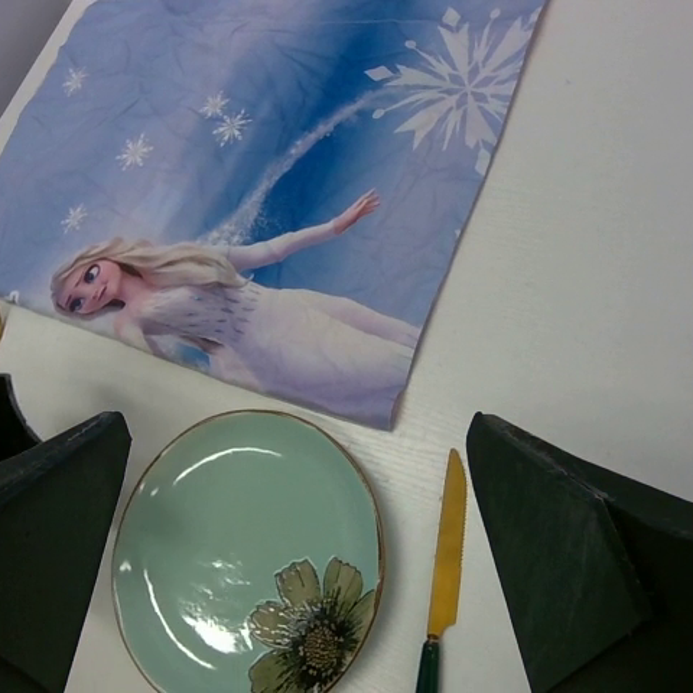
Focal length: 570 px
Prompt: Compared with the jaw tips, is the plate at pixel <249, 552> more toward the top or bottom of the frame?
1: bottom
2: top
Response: 1

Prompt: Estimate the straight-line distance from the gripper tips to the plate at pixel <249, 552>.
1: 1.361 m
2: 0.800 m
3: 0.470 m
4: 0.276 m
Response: 4

